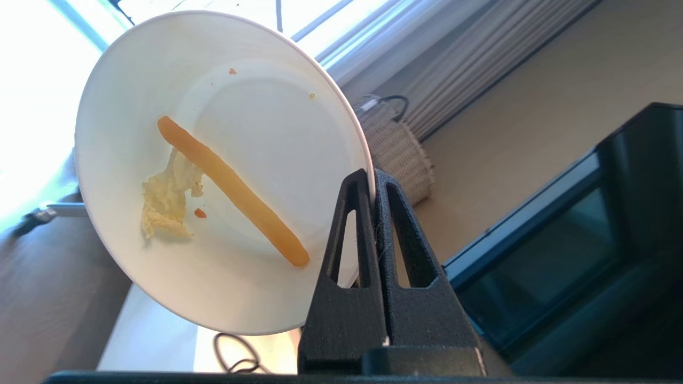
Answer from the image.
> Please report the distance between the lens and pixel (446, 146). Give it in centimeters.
133.5 cm
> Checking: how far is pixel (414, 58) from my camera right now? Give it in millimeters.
1288 mm
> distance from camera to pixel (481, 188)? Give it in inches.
44.5 in
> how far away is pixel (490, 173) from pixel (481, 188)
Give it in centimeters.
7.5 cm
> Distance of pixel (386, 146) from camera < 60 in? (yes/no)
yes
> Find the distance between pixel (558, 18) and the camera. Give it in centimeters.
127.0 cm
